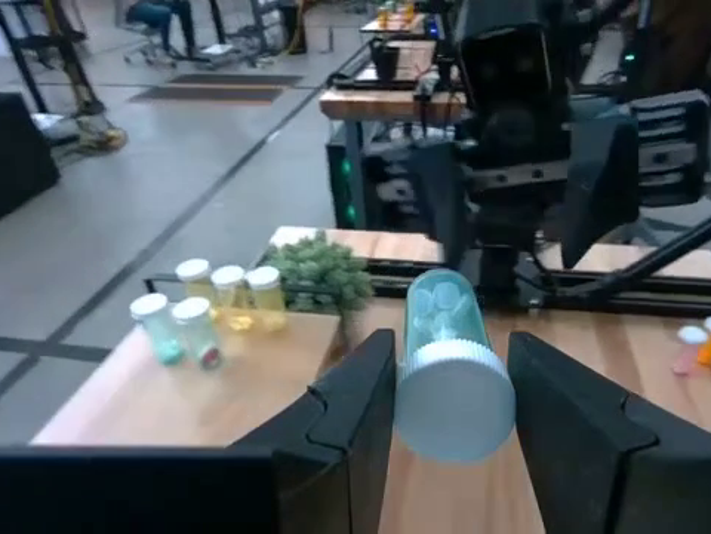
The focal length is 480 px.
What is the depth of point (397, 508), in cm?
46.2
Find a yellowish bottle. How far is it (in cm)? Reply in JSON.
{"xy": [262, 279], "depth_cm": 42.1}
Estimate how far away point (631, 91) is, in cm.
161.7
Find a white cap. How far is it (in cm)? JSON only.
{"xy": [454, 416], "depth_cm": 9.9}
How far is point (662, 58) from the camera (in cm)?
154.0
